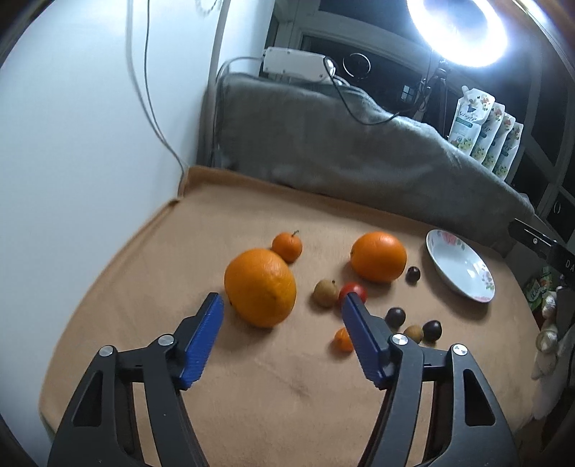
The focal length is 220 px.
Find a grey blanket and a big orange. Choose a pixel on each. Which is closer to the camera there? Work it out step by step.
Grey blanket: at (290, 135), depth ≈ 33.3 cm
Big orange: at (258, 279), depth ≈ 17.4 cm
Depths: 17.4 < 33.3
Closer to the camera: big orange
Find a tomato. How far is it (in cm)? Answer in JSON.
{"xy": [352, 286], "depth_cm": 22.9}
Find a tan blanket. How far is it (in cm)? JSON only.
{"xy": [274, 398], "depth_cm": 14.4}
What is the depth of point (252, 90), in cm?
29.9
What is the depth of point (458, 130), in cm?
42.0
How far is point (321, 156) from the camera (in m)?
0.34
